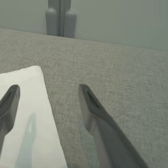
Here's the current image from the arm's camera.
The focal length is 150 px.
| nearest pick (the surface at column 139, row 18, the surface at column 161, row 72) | the surface at column 161, row 72 |
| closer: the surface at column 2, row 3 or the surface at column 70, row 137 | the surface at column 70, row 137 |
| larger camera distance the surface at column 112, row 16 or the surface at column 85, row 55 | the surface at column 112, row 16 |
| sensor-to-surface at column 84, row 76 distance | 7.1 inches |
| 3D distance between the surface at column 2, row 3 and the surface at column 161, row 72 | 19.5 inches |
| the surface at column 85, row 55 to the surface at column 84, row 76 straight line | 1.5 inches |
